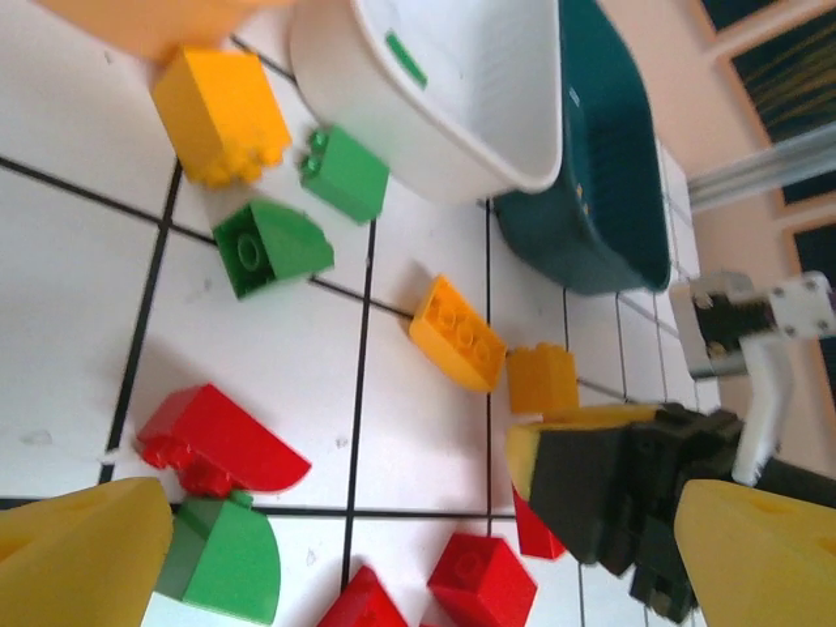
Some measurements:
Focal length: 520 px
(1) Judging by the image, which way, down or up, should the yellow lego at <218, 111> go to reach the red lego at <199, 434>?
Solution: down
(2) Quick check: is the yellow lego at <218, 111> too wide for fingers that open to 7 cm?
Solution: No.
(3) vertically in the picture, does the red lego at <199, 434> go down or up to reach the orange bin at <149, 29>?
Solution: up
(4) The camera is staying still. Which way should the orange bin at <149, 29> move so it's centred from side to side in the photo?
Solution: right
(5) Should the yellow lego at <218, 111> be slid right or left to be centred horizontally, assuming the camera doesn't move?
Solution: right
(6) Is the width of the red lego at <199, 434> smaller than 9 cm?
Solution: Yes.
